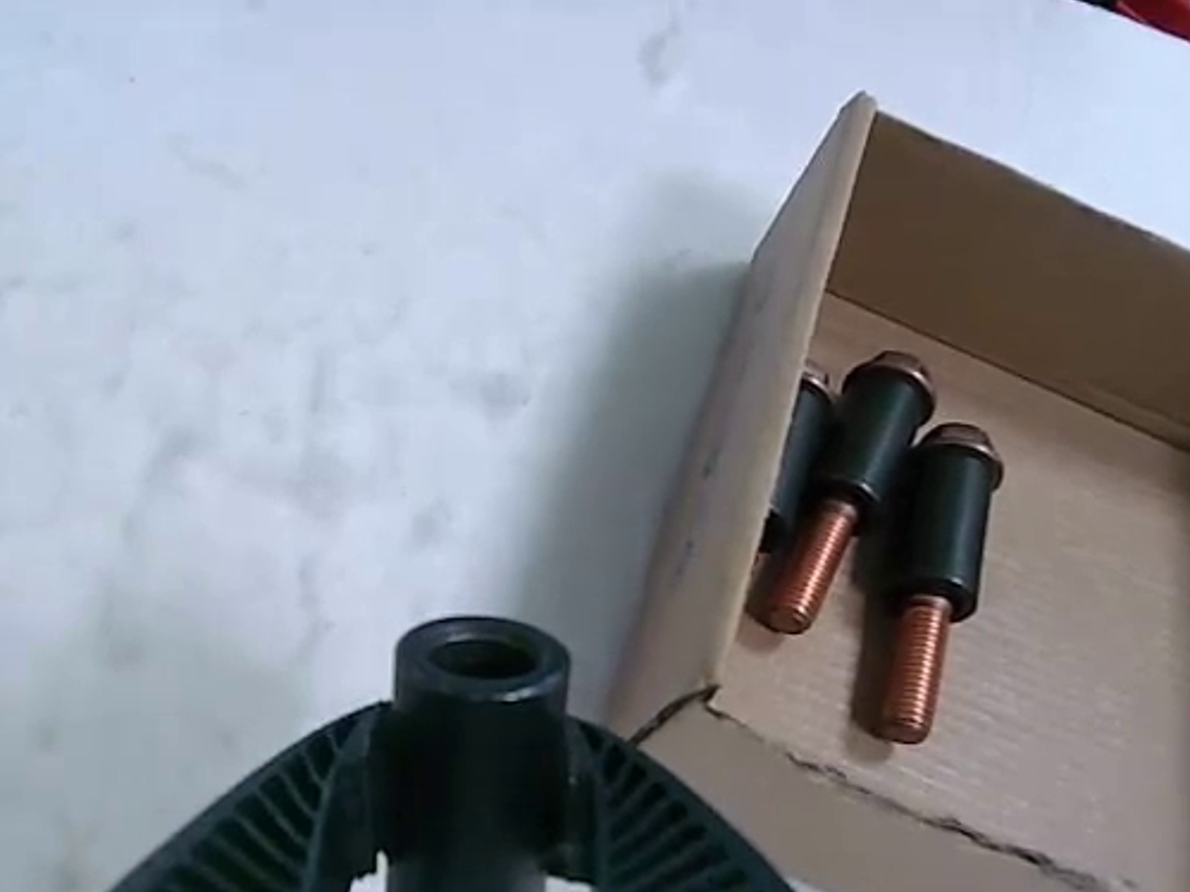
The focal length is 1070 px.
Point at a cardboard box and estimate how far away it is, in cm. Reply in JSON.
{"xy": [723, 544], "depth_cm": 17.3}
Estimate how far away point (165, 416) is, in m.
0.212
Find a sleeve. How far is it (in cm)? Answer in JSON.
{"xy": [478, 816], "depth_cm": 12.0}
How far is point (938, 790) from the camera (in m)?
0.208
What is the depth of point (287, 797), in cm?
11.1
